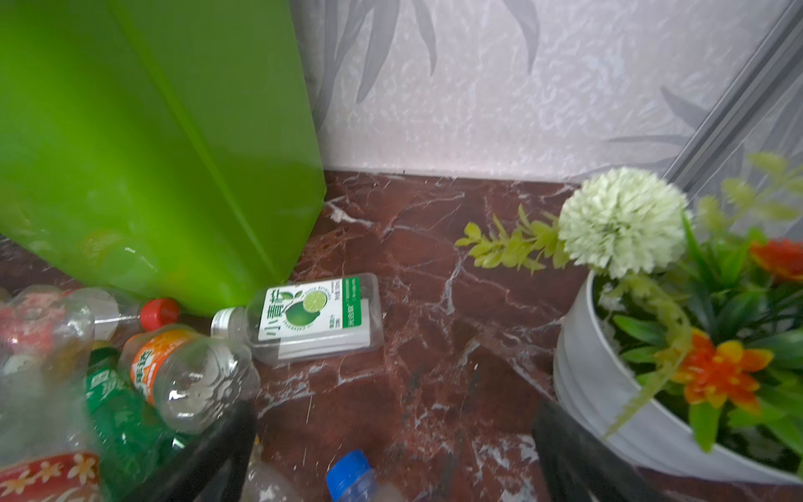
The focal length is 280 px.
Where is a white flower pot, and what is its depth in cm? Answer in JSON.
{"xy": [595, 384], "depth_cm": 16.9}
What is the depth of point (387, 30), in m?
0.363
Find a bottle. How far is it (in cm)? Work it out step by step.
Pixel: (322, 318)
Edge pixels: (291, 284), (302, 359)
Apparent size = √((302 - 291)² + (359 - 284)²) = 76 px
Real size ≈ 6.8 cm
Distance = focal length × real size / apparent size = 280 × 6.8 / 76 = 25.1 cm
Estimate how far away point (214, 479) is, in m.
0.074
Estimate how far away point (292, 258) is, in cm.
34.2
